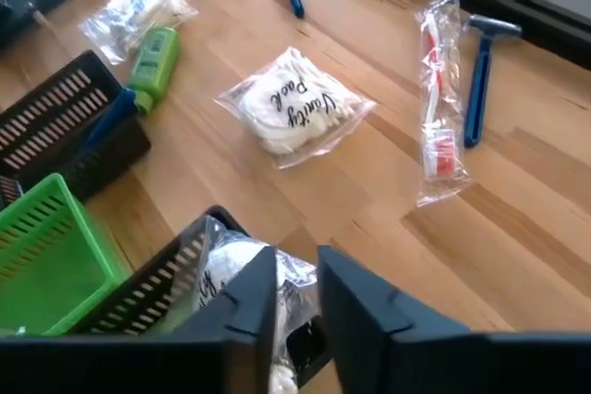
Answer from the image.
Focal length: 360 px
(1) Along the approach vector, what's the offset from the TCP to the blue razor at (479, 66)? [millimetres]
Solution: 195 mm from the fingertips.
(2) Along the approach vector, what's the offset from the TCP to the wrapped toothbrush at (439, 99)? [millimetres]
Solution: 177 mm from the fingertips.
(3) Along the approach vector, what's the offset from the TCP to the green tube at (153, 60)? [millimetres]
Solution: 275 mm from the fingertips.
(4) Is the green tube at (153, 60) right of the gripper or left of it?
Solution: Left.
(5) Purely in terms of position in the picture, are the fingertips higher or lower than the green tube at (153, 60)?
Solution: The fingertips are lower in the picture.
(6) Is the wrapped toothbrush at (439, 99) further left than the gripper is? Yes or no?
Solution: no
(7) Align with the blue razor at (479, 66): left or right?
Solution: Right, as far as I can tell.
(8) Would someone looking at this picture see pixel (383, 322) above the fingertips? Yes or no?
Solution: No.
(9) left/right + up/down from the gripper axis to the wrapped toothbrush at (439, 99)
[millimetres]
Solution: Go 117 mm to the right and 32 mm up.
